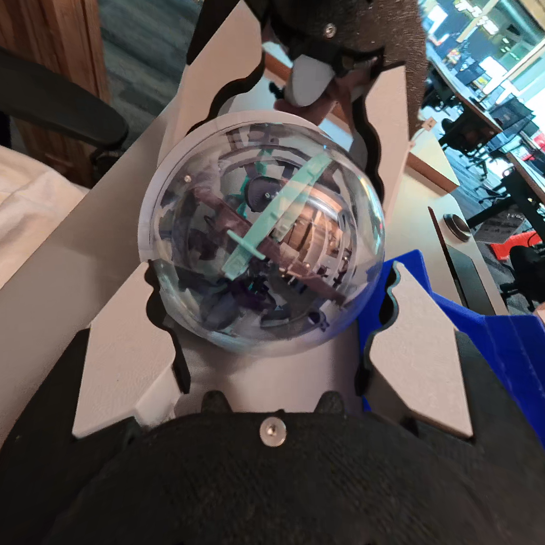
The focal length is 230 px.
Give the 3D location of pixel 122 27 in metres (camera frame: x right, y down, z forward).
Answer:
(-1.052, -1.712, 1.601)

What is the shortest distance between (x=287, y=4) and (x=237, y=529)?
0.633ft

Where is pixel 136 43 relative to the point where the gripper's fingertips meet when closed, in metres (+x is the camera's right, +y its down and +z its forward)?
(-0.948, -1.580, 1.440)

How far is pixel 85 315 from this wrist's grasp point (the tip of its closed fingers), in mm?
148

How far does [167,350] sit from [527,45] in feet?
24.59

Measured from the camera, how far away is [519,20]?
13.392ft

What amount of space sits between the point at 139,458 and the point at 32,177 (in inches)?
14.20

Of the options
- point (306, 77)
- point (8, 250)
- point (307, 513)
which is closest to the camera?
point (307, 513)

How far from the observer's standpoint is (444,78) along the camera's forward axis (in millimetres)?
2516

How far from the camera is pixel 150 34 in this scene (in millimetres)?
1726

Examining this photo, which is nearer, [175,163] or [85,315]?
[175,163]

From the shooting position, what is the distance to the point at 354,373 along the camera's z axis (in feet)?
0.83

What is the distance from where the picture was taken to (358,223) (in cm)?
12.5

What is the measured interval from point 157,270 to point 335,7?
0.540 ft

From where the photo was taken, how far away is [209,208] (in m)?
0.12

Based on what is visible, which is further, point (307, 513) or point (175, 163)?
point (175, 163)

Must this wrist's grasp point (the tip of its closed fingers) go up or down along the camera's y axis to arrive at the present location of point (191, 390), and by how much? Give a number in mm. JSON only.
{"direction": "down", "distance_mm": 106}

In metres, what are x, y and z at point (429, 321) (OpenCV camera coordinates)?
(0.057, 0.018, 0.083)

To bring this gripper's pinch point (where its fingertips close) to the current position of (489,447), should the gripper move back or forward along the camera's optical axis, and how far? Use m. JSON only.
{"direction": "back", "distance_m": 0.102}

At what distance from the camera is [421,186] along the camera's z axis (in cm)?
62.8

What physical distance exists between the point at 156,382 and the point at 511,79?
23.456 feet

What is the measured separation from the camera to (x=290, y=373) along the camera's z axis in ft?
0.72

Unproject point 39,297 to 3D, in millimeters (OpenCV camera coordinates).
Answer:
(-166, 18, 163)

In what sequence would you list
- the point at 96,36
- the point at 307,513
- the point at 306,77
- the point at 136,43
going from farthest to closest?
the point at 136,43, the point at 96,36, the point at 306,77, the point at 307,513

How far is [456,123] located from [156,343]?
3886mm

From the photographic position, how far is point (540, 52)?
13.579 feet

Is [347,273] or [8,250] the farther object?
[8,250]
